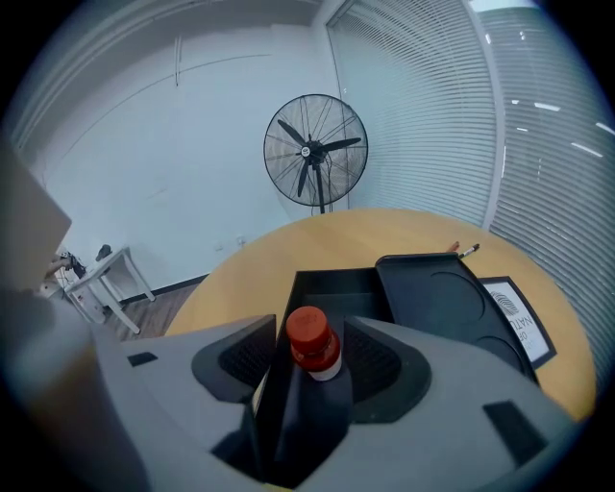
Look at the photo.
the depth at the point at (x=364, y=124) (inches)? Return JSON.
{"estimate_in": 33.0}

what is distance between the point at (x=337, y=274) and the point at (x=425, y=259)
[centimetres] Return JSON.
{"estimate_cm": 13.2}

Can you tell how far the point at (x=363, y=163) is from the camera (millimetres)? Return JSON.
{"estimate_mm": 797}

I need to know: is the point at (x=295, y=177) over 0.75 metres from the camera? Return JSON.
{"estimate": true}

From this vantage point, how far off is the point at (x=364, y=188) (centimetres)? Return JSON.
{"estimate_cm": 109.2}

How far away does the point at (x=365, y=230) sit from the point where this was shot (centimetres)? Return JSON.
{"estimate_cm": 44.7}

